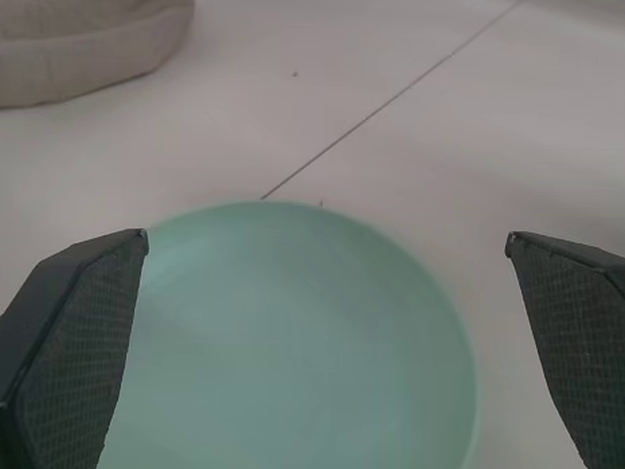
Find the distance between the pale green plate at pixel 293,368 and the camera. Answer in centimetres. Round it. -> 25 cm
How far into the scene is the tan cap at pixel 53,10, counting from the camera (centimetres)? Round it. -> 42 cm
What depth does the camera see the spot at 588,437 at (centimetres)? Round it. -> 8 cm
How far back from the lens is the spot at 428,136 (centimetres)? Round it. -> 39 cm
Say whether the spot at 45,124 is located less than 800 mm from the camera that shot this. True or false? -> True
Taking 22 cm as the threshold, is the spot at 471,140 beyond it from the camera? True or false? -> True
